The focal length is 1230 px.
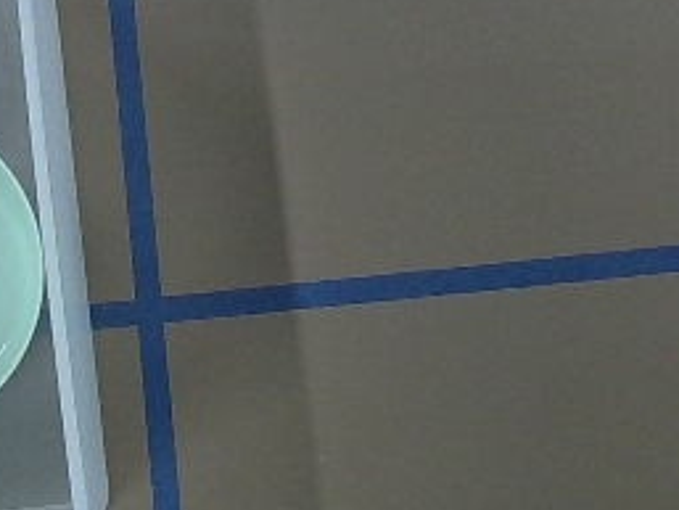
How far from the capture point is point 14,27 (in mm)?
475

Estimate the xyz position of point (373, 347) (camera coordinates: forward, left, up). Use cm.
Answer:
(46.5, -1.3, -3.5)

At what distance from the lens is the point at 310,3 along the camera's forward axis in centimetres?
48.0

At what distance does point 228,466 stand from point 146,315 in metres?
0.065

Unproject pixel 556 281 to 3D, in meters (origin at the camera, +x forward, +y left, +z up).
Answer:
(0.471, -0.080, -0.010)

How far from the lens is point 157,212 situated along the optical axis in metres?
0.468

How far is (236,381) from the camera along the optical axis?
46.1cm

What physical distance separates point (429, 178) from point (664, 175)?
0.287 ft

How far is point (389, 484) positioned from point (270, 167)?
0.419ft

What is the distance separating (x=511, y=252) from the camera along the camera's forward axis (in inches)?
18.55

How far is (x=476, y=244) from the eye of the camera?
0.471 metres

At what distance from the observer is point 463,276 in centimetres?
46.9

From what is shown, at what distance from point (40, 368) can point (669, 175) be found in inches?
9.77

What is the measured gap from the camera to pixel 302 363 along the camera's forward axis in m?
0.463

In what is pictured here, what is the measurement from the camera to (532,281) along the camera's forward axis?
470 millimetres

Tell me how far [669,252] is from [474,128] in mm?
86

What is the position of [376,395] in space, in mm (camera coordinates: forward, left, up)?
(463, -14, -52)

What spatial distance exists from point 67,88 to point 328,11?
0.106 m
